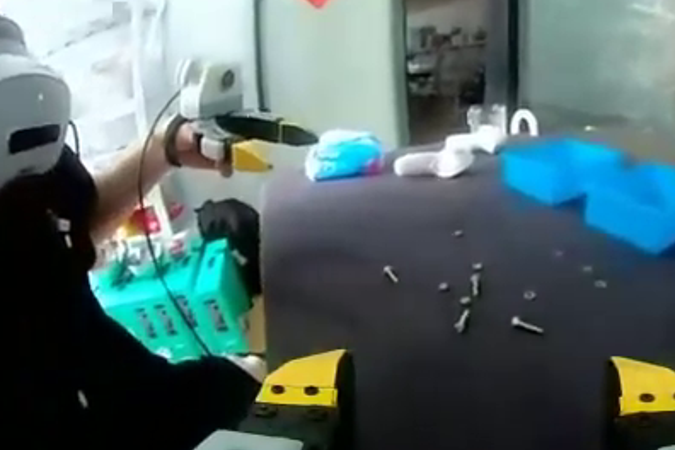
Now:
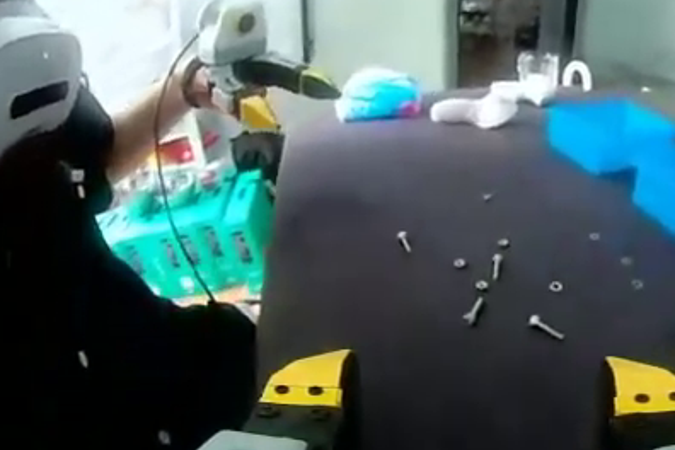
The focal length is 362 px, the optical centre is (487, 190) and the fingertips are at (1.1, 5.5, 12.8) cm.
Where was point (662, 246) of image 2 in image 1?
[618, 253]
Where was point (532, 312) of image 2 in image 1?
[512, 315]
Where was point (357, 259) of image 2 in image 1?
[349, 292]
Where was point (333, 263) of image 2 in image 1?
[328, 297]
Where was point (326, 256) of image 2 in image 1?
[318, 293]
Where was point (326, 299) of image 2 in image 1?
[326, 326]
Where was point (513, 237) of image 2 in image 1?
[486, 262]
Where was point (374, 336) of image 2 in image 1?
[369, 351]
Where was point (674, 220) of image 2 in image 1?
[626, 230]
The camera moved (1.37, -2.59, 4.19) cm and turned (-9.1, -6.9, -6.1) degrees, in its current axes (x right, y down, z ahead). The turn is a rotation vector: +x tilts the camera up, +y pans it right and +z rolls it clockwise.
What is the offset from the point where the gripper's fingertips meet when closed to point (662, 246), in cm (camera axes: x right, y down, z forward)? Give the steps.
Same point in image 1: (618, 253)
Lens distortion: large, but it mostly cancels out here
Corrected for the turn = (618, 253) rotated by (9.1, 6.9, 6.1) degrees = (662, 213)
Parallax in y = 213 - 246 = -33 px
Pixels from centre = 213 - 190 = 23 px
Depth = (focal length * move down - pixels from centre * move ahead) / parallax = (362 * (-2.59) - 23 * 4.19) / (-33) = (-937.58 - 96.37) / (-33) = -1033.95 / (-33) = 31.3 cm
Right of the camera ~ 16.6 cm
Down from the camera ~ 5.3 cm
From the fingertips = (right, down, depth) - fingertips = (16.6, 5.3, 31.3) - (1.1, 5.5, 12.8) = (15.5, -0.2, 18.5) cm
Between the fingers? no
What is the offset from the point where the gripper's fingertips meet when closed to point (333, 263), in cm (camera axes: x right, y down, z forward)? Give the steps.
Same point in image 1: (328, 297)
Lens distortion: too large to triangulate
Depth by eye ~ 27.8 cm
Right of the camera ~ -12.9 cm
Down from the camera ~ 6.1 cm
From the fingertips = (right, down, depth) - fingertips = (-12.9, 6.1, 27.8) - (1.1, 5.5, 12.8) = (-14.0, 0.6, 15.0) cm
Between the fingers? no
